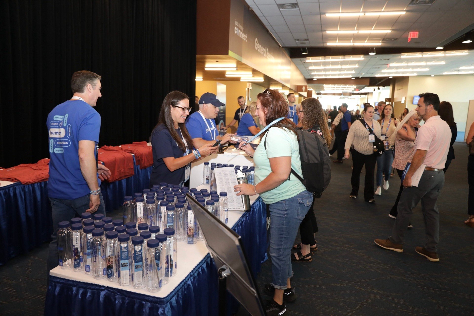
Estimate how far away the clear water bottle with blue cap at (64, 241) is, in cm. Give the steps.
Opposite edges: (63, 220), (64, 268)
Actual size ≈ 20.8 cm
Size in pixels = √((64 − 63)² + (268 − 220)²) = 48 px
Focal length ≈ 300 px
Distance = focal length × actual size ÷ size in pixels = 300 × 20.8 ÷ 48 = 130.0 cm
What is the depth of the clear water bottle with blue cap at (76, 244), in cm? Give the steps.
Opposite edges: (77, 223), (76, 271)
Actual size ≈ 20.6 cm
Size in pixels = √((77 − 76)² + (271 − 223)²) = 48 px
Distance = focal length × actual size ÷ size in pixels = 300 × 20.6 ÷ 48 = 128.8 cm
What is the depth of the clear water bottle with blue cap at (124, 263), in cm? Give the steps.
Opposite edges: (123, 233), (124, 286)
Actual size ≈ 20.2 cm
Size in pixels = √((124 − 123)² + (286 − 233)²) = 53 px
Distance = focal length × actual size ÷ size in pixels = 300 × 20.2 ÷ 53 = 114.3 cm
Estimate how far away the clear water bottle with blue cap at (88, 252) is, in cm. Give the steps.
Opposite edges: (89, 225), (85, 273)
Actual size ≈ 19.9 cm
Size in pixels = √((89 − 85)² + (273 − 225)²) = 48 px
Distance = focal length × actual size ÷ size in pixels = 300 × 19.9 ÷ 48 = 124.4 cm
